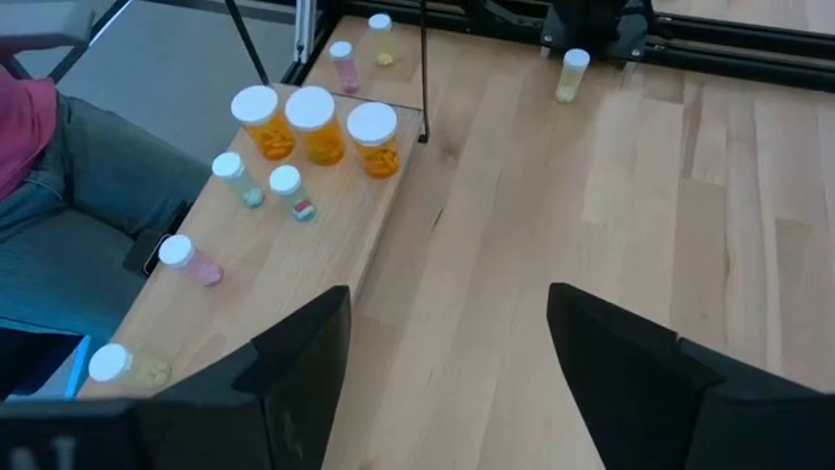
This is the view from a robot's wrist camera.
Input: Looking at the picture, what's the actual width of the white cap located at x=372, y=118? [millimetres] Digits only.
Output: 44
